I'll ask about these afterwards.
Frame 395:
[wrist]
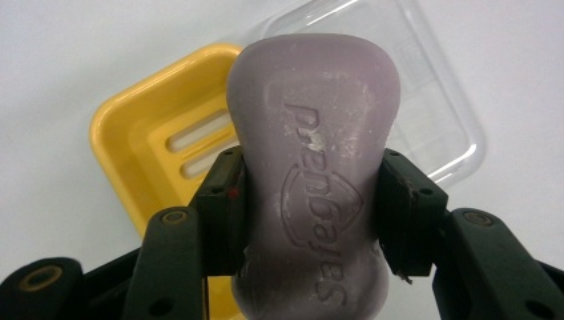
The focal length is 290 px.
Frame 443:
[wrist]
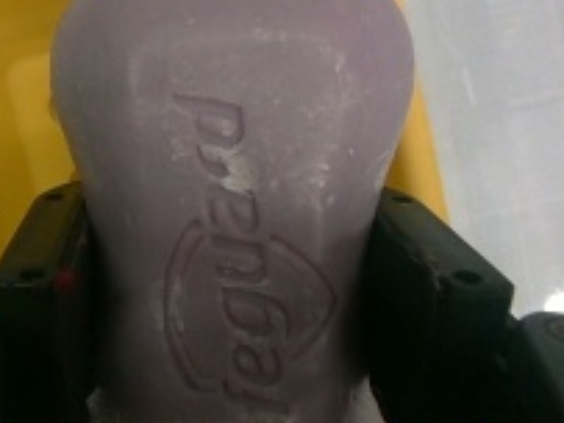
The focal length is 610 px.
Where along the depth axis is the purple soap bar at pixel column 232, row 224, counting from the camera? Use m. 0.070
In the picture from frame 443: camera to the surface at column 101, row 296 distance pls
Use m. 0.078
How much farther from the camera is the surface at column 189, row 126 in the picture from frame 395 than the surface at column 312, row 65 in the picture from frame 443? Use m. 0.098
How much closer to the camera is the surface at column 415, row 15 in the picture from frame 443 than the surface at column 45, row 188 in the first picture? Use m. 0.030
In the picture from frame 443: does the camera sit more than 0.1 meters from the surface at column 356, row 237 no
